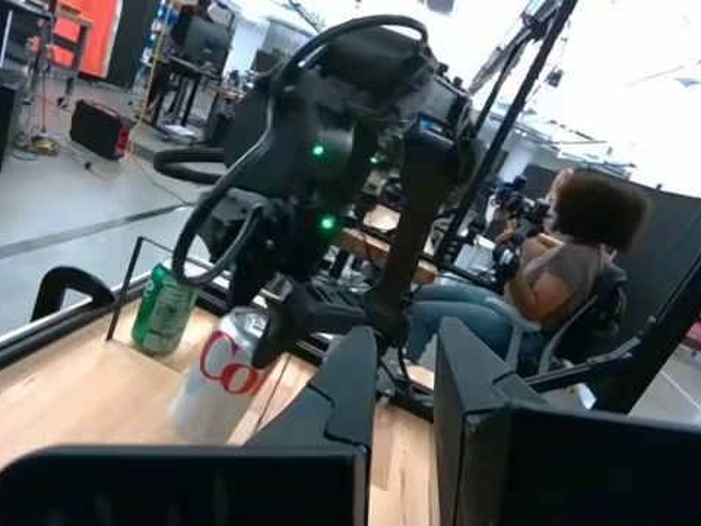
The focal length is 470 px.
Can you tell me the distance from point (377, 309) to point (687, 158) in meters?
4.51

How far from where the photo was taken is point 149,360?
536mm

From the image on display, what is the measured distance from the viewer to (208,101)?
5247mm

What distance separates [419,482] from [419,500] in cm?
3.4

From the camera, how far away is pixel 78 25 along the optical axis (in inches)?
186.62

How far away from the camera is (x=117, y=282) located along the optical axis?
93.76 inches

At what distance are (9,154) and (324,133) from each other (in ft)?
12.54

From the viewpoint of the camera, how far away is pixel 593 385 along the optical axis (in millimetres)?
776

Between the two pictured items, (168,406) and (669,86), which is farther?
(669,86)

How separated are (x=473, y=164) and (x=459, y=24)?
15.564 ft

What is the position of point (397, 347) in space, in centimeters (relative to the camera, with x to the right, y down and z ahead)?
(7.5, 13.4, 75.8)

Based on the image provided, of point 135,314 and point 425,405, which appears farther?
point 425,405

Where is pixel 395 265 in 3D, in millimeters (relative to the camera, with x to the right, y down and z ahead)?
(62, 3, 668)

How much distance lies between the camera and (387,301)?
0.70 m

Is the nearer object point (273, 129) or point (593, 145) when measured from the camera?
point (273, 129)

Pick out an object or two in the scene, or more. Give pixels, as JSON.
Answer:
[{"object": "seated person", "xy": [548, 285]}]

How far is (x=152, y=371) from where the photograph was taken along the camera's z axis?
52.2cm

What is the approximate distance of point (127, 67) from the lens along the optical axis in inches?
200.42
